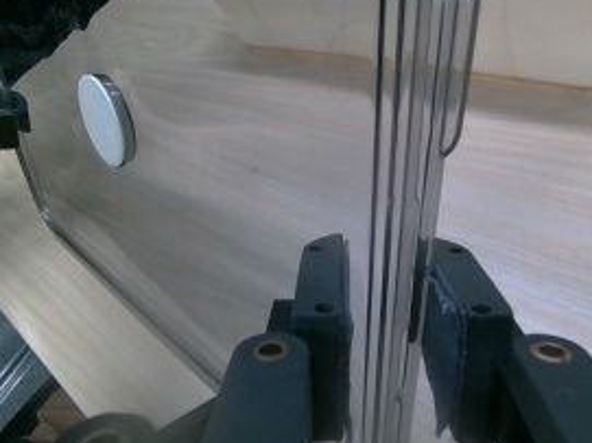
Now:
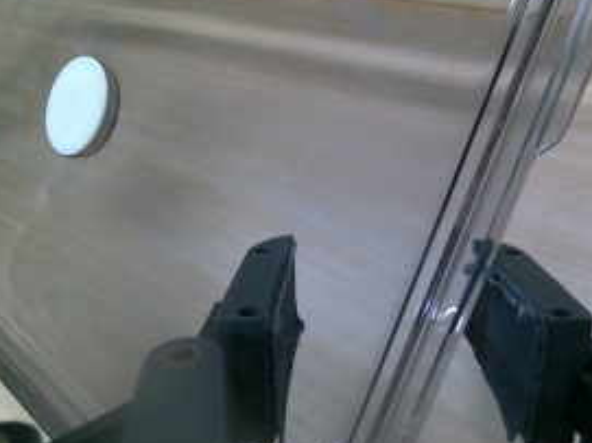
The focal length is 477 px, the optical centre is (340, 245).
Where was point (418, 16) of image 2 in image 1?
[478, 85]
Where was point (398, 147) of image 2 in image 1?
[464, 185]
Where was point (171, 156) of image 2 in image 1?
[277, 189]
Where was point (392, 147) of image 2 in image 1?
[459, 185]
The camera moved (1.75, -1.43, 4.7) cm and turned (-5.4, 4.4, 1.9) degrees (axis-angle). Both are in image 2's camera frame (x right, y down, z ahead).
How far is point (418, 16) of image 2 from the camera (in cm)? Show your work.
Match in image 1: (478, 85)
Lens distortion: small
Without the rotation = (478, 85) rotated by (5.4, -4.4, -1.9) degrees = (437, 33)
Shift in x = 437 - 418 = 19 px
Pixels from centre = 437 - 340 = 97 px
Depth = (focal length * move right - pixels from centre * move ahead) / shift = (477 * 1.75 - 97 * 4.7) / 19 = (834.75 - 455.9) / 19 = 378.85 / 19 = 19.9 cm
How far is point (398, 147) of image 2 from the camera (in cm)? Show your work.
Match in image 1: (464, 185)
Lens distortion: small
Without the rotation = (464, 185) rotated by (5.4, -4.4, -1.9) degrees = (425, 137)
Shift in x = 425 - 398 = 27 px
Pixels from centre = 425 - 340 = 85 px
Depth = (focal length * move right - pixels from centre * move ahead) / shift = (477 * 1.75 - 85 * 4.7) / 27 = (834.75 - 399.5) / 27 = 435.25 / 27 = 16.1 cm
